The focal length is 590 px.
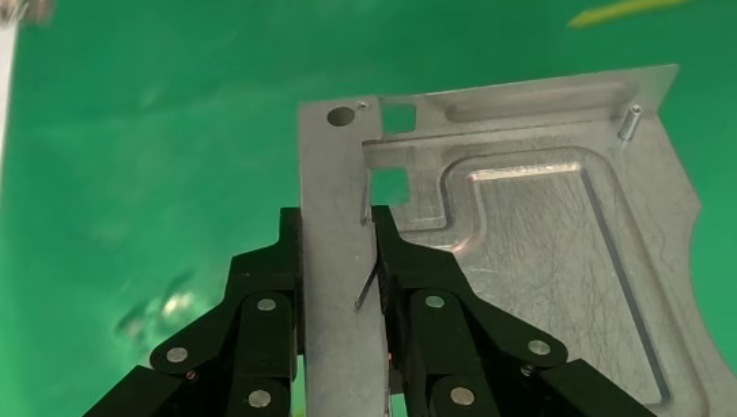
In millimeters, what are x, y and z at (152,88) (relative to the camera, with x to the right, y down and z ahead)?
(-122, -68, 323)

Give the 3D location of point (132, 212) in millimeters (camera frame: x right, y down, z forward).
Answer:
(-126, 2, 302)

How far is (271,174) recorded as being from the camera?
0.977 feet

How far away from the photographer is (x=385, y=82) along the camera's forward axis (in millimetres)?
305

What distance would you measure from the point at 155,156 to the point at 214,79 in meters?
0.054

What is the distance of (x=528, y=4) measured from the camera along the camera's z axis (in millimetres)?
308

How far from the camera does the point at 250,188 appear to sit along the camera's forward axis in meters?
0.297

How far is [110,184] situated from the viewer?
0.309 metres

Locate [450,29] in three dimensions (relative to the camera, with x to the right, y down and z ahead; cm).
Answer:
(4.1, -9.2, 31.0)

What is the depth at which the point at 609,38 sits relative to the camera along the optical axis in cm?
29.6

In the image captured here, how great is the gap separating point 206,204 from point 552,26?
0.193 m

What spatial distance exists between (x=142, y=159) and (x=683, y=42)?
0.272 m

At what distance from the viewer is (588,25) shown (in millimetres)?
300

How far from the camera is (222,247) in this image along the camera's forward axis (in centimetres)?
28.9

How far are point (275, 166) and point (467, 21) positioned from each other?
0.402ft

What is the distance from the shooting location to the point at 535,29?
0.995 ft
